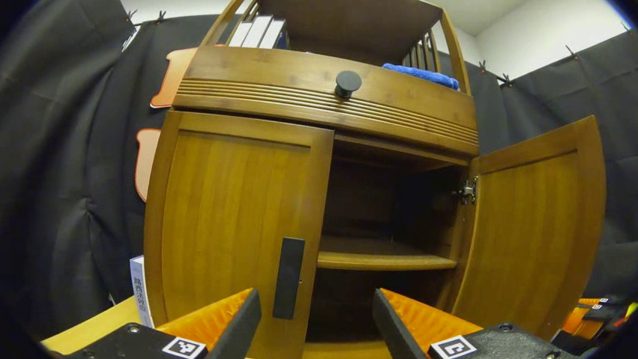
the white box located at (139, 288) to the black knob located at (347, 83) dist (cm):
62
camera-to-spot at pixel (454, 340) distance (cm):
7
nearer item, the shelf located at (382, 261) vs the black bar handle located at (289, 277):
black bar handle
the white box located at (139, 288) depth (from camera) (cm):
37
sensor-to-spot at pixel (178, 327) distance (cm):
8
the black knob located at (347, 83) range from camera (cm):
32
